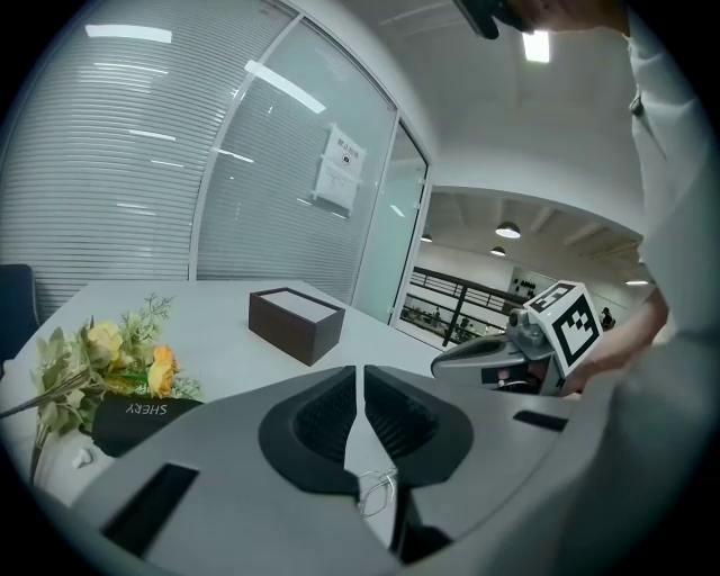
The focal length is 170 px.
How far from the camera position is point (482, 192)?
1.825 meters

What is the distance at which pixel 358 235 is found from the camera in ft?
4.241

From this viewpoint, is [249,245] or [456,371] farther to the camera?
[249,245]

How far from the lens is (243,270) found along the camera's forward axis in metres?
0.729

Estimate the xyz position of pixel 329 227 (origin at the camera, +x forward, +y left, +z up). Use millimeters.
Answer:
(1057, 187, 371)

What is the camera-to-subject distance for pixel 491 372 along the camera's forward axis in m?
0.135

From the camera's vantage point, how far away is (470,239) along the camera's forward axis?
4.004 meters

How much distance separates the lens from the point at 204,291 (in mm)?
484

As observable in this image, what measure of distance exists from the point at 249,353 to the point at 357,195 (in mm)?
1182

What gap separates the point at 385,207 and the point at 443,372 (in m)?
1.607

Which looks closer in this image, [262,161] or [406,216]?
[262,161]

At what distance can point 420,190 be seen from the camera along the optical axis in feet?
6.751

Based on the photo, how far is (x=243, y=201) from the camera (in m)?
0.636

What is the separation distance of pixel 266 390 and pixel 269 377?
254mm

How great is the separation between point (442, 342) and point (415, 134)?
263.7cm

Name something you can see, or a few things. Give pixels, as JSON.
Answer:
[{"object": "glasses", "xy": [378, 492]}]

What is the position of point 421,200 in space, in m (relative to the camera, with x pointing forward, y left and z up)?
(2.063, -0.846, 1.131)

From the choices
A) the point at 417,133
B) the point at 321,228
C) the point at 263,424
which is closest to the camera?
the point at 263,424
